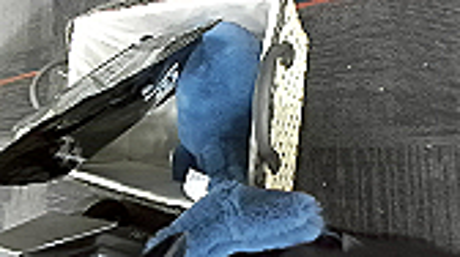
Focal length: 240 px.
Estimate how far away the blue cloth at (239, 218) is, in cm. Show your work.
Actual size ≈ 12.4 cm
Edges: (176, 218), (321, 218)
Size in pixels = 321 - 176 = 145 px
Distance from the camera = focal length * actual size / size in pixels = 240 * 12.4 / 145 = 20.5 cm
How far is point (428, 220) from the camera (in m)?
0.325
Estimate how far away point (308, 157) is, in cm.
40.4
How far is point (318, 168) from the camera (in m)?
0.394
